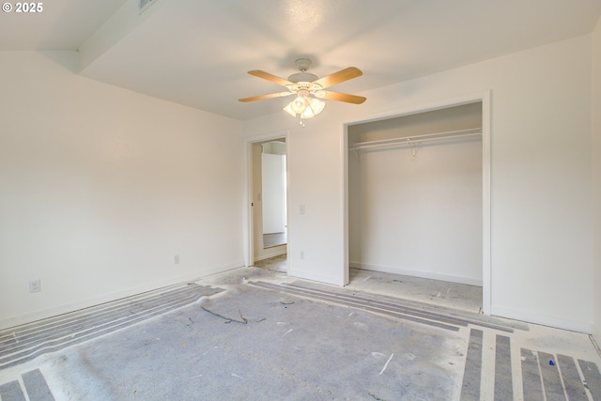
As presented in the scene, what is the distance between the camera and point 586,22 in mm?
2236

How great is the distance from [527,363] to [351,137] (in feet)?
12.1

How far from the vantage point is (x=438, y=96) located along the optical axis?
10.3 ft

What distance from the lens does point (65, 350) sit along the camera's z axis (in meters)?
2.32

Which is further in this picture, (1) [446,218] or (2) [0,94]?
(1) [446,218]

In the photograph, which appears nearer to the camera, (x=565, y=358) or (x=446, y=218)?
(x=565, y=358)

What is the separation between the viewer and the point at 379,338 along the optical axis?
2.48m

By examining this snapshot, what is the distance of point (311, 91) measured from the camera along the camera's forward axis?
8.75 feet

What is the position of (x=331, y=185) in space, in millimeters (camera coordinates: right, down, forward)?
(431, -206, 3963)

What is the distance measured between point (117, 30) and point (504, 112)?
358 cm

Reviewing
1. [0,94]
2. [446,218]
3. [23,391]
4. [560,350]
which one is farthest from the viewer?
[446,218]

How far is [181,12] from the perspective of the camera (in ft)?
6.67

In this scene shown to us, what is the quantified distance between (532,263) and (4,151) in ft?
16.5

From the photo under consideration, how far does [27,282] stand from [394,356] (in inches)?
137

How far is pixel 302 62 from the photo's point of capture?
8.89ft

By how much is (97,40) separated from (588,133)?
14.7ft

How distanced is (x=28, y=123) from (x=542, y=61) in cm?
489

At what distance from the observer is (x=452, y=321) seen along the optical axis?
2.78 meters

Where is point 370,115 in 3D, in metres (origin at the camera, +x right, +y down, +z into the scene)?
(0.87, -1.06, 3.61)

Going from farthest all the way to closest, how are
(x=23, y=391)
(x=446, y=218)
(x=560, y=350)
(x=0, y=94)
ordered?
(x=446, y=218), (x=0, y=94), (x=560, y=350), (x=23, y=391)

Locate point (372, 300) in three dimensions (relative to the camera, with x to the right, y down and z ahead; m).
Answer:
(0.83, 1.17, 3.35)

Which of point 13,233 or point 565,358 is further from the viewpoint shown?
point 13,233

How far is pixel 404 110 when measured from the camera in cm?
337
